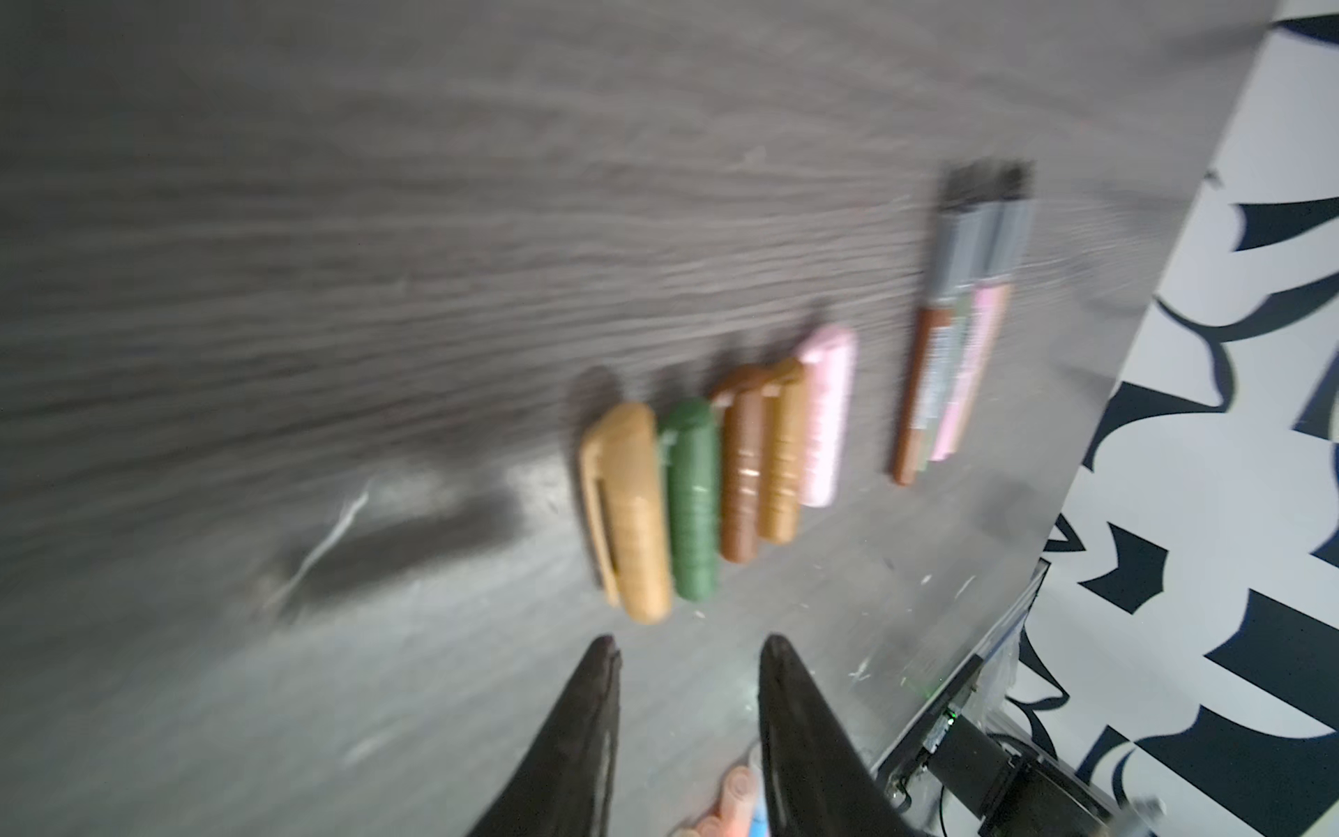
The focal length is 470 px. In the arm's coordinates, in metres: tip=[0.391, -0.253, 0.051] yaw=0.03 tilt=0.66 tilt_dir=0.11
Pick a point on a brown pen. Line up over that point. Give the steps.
Brown pen: pixel (959, 231)
Where the gripper would land: (604, 574)
Error right in the picture ≈ 0.139 m
Error up in the picture ≈ 0.070 m
Picture right, in the arm's axes = (cos(yaw), sin(yaw)) = (cos(0.03), sin(0.03)) = (1.000, 0.030)
Picture up, in the arm's axes = (-sin(yaw), cos(yaw)) = (-0.030, 1.000)
Move = error right × picture right + error up × picture up = 0.139 × (1.000, 0.030) + 0.070 × (-0.030, 1.000) = (0.137, 0.074) m
Goal = tip + move = (0.391, -0.253) + (0.137, 0.074) = (0.528, -0.179) m
Length of the move = √(0.137² + 0.074²) = 0.156 m
Lined up already (within 0.02 m)? 0.156 ≥ 0.02, so no
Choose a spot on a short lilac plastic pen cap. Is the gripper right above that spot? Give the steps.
Short lilac plastic pen cap: pixel (825, 353)
Where the gripper would land: (604, 574)
Error right in the picture ≈ 0.071 m
Error up in the picture ≈ 0.042 m
Picture right, in the arm's axes = (cos(yaw), sin(yaw)) = (cos(0.03), sin(0.03)) = (1.000, 0.030)
Picture up, in the arm's axes = (-sin(yaw), cos(yaw)) = (-0.030, 1.000)
Move = error right × picture right + error up × picture up = 0.071 × (1.000, 0.030) + 0.042 × (-0.030, 1.000) = (0.070, 0.044) m
Goal = tip + move = (0.391, -0.253) + (0.070, 0.044) = (0.461, -0.209) m
Length of the move = √(0.070² + 0.044²) = 0.083 m
Lined up (within 0.02 m)? 0.083 ≥ 0.02, so no
